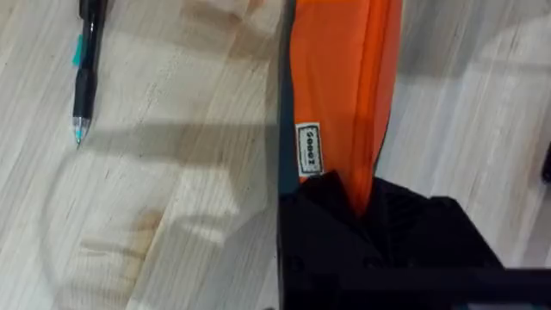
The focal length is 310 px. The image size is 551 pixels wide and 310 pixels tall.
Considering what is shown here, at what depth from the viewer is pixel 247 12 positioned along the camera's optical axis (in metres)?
0.254

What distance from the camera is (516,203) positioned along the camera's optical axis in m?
0.299

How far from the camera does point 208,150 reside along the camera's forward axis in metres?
0.244

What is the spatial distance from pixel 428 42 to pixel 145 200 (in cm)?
27.9

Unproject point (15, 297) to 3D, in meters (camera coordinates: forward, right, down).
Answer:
(0.215, -0.177, 0.096)

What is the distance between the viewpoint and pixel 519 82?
0.999 feet

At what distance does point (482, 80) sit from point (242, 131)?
0.233 metres

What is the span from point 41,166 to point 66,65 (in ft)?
0.243

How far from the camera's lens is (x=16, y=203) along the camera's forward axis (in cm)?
21.7

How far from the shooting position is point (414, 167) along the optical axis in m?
0.279

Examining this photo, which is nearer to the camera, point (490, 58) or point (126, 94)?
point (126, 94)

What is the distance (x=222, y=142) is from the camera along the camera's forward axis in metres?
0.246

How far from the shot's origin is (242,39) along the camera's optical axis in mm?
252

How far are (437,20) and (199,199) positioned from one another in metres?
0.267

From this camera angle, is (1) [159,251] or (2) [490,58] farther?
(2) [490,58]

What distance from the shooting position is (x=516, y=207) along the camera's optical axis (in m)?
0.299

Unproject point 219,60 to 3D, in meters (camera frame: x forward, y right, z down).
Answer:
(0.248, -0.043, -0.077)

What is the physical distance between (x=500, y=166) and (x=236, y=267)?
261 millimetres

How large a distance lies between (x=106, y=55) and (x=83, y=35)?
0.060 ft

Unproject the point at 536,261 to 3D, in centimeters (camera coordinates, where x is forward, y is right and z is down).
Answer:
(30.0, 25.3, 9.9)

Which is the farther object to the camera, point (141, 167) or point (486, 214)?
point (486, 214)
